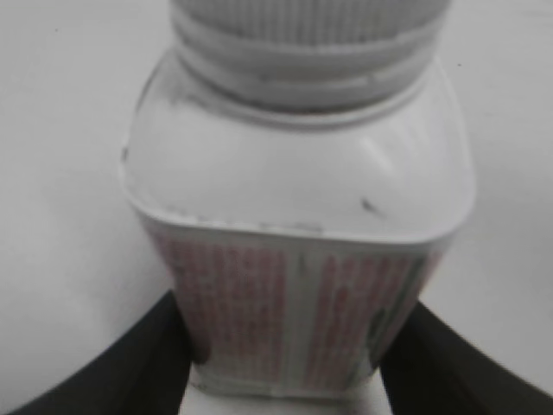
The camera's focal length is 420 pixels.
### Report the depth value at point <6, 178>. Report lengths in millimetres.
Approximately 164 millimetres

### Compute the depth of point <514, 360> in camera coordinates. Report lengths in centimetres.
Approximately 14.2 centimetres

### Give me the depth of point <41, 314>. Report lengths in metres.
Approximately 0.131 metres

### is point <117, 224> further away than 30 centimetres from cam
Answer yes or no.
No

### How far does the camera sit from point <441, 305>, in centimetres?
Approximately 15.0 centimetres

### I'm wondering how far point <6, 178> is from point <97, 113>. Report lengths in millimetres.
Approximately 49 millimetres

